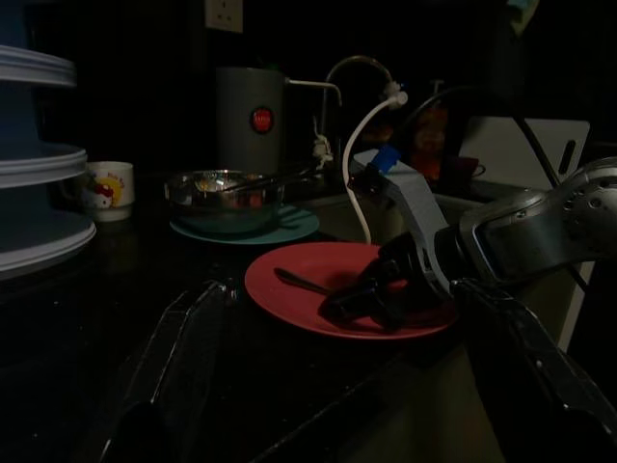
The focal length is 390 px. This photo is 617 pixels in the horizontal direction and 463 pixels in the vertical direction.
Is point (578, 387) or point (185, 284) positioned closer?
point (578, 387)

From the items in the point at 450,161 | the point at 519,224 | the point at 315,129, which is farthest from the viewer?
the point at 450,161

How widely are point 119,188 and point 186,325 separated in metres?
0.576

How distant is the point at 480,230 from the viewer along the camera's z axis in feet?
0.924

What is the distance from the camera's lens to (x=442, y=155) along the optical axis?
3.685ft

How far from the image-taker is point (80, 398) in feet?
0.833

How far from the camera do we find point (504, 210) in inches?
10.82

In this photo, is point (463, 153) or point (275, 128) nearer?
point (275, 128)

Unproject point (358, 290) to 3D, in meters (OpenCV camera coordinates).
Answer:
(0.039, 0.055, 0.338)

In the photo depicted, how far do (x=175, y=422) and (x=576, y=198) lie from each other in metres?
0.266

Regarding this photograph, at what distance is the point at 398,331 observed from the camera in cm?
32.7

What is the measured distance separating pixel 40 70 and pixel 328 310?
0.372 metres

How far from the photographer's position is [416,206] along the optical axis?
0.297 meters

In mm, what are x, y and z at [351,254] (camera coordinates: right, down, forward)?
(49, 35, 503)

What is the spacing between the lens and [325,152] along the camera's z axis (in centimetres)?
92.8

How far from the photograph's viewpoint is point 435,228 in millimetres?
307

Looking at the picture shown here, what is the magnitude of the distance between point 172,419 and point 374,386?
0.253m

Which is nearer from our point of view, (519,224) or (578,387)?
(578,387)

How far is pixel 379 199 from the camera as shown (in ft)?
0.987

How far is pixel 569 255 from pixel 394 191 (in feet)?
0.398

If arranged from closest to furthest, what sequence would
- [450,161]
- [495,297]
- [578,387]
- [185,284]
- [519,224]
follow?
[578,387] → [495,297] → [519,224] → [185,284] → [450,161]

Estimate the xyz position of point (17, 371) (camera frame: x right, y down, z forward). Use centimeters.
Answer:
(-20.8, 10.2, 27.4)

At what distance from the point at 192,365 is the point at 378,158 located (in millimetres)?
226
